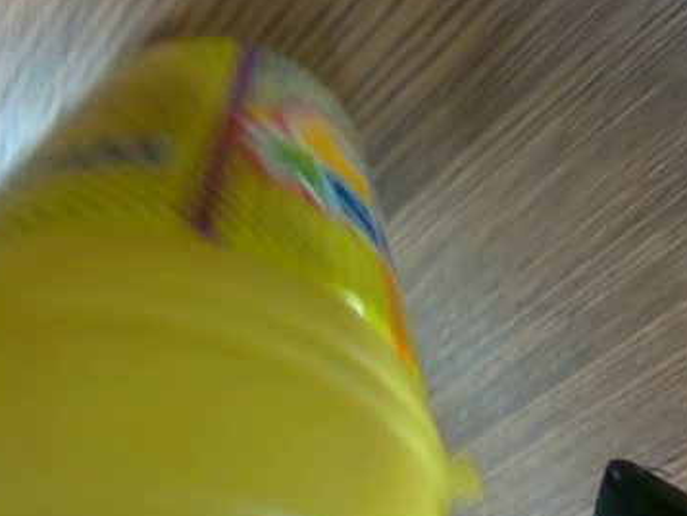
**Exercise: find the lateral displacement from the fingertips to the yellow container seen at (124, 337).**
Left 2.0 cm.

